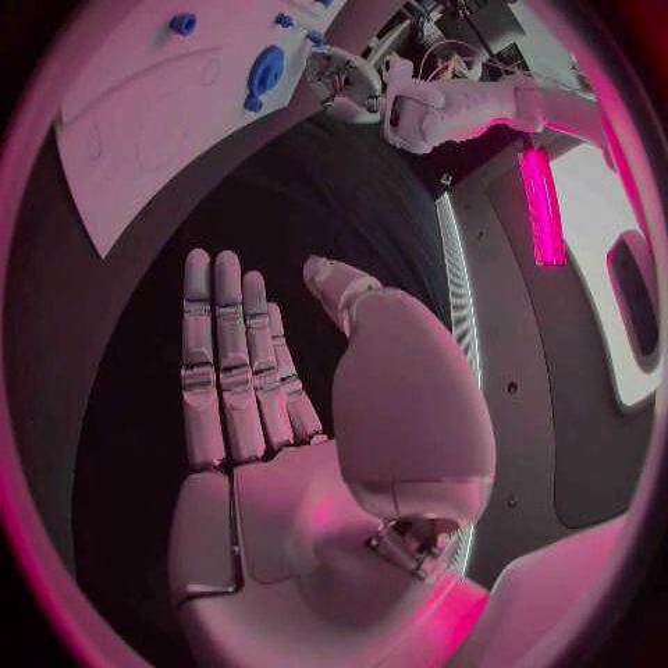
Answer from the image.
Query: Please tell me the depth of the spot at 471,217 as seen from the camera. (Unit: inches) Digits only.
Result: 63
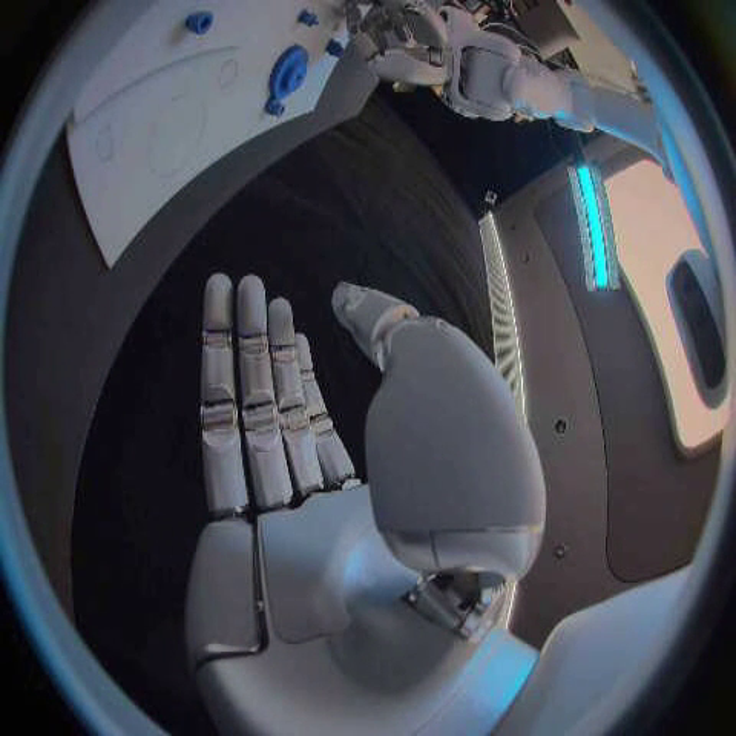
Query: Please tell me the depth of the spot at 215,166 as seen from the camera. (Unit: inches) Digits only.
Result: 6
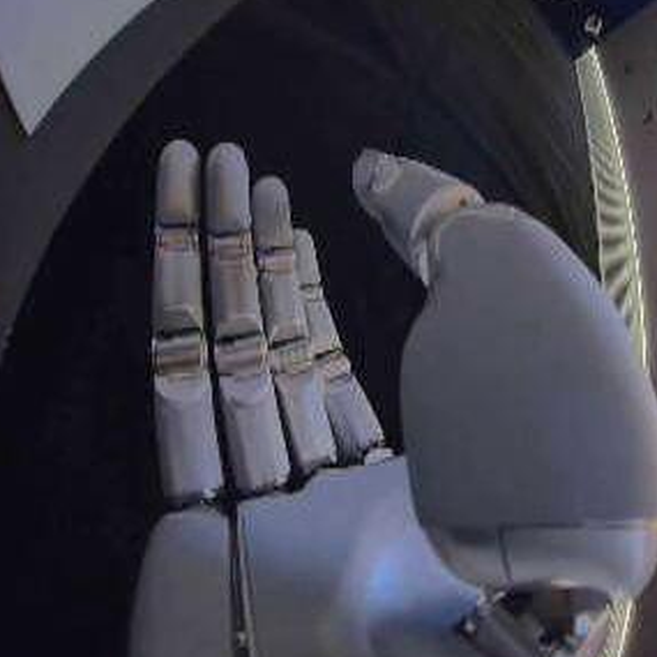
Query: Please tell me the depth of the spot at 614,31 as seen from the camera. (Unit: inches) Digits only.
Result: 49
